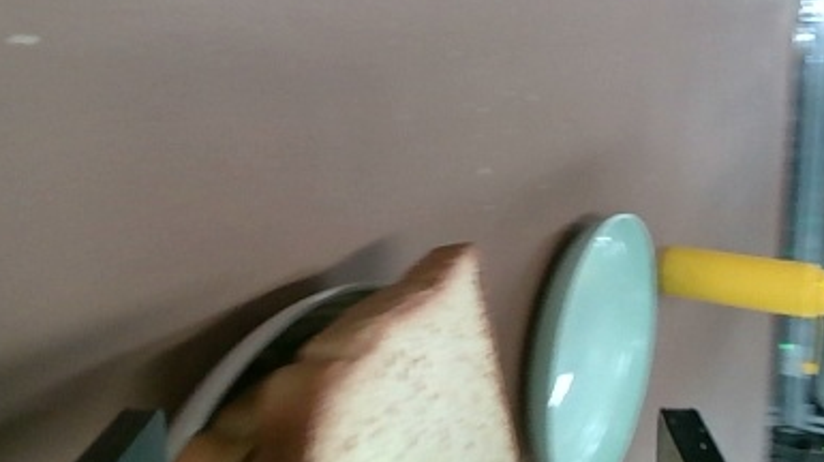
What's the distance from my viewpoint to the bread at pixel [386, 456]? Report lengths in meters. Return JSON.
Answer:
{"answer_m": 0.275}
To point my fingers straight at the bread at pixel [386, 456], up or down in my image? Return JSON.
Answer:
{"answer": "down"}
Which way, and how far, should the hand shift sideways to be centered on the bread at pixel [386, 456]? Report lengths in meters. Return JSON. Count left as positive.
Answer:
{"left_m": 0.017}
